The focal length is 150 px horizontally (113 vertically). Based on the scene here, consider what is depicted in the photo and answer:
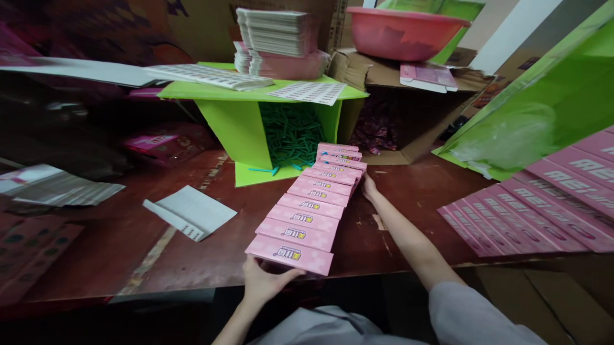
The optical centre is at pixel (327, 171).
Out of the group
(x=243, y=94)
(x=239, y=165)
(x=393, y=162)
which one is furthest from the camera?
(x=393, y=162)

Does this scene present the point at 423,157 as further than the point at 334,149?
Yes

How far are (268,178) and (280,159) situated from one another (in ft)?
0.423

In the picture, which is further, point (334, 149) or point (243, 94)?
point (334, 149)

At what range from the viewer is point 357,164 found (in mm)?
420

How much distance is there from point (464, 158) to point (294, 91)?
2.809 feet

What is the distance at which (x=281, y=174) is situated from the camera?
0.584 meters

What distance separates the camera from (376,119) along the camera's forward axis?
79.7cm

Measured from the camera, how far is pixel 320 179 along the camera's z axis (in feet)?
1.187

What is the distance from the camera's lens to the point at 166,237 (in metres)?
0.401

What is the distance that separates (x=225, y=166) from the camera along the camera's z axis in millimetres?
613

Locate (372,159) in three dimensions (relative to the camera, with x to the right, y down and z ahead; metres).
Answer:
(0.209, -0.073, 0.711)

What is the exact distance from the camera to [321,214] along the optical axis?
0.955ft

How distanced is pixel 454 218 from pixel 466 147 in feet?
1.798

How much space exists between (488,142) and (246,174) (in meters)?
1.038

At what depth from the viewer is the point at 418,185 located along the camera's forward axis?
2.008ft

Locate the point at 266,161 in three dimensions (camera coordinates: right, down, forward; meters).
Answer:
(-0.225, -0.049, 0.561)

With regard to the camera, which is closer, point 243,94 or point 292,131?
point 243,94

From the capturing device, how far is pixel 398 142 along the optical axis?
31.64 inches

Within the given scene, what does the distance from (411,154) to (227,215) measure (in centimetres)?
76.1

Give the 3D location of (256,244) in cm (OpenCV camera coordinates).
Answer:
(-11.4, 15.4, 24.3)

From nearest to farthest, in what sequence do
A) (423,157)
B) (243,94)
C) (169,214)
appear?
(243,94), (169,214), (423,157)

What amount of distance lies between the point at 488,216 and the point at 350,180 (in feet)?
1.286
